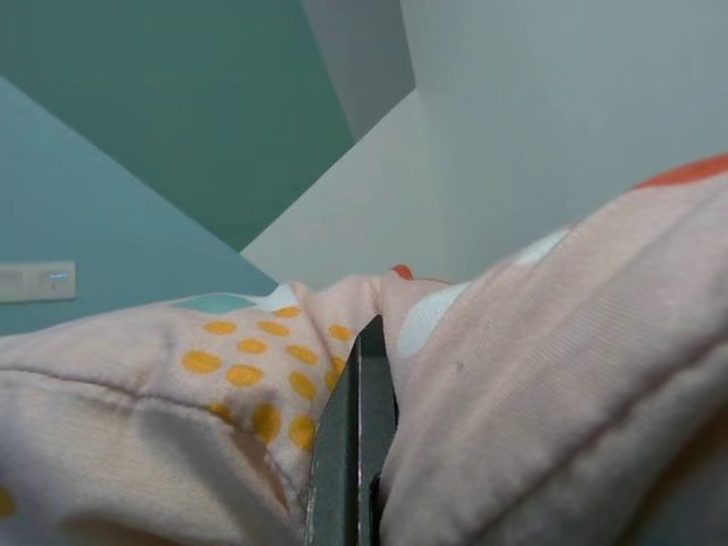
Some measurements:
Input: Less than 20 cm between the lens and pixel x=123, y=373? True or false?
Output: True.
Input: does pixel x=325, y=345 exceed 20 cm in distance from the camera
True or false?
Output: False.
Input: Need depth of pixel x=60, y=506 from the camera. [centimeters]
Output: 7.1 cm, roughly.
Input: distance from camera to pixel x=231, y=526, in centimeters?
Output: I'd say 7.2 cm.
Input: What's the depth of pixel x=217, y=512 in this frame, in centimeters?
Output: 7.1 cm, roughly.
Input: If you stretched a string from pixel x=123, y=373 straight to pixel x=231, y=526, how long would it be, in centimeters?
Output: Around 3.0 cm, point to point.
